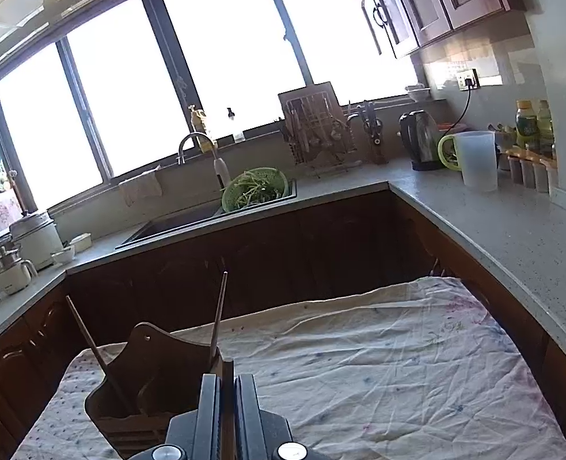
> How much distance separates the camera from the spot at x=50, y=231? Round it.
That's 1.7 m.
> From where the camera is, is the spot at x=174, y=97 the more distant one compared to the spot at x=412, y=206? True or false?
True.
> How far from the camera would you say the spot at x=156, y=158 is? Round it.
The spot at x=156, y=158 sits about 2.0 m away.
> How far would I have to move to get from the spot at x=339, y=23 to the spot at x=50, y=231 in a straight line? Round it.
I get 2.0 m.
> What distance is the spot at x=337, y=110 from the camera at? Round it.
Roughly 1.6 m.
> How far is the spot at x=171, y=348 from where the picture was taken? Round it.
About 0.3 m from the camera.
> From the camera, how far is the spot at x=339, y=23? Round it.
I'd say 1.8 m.
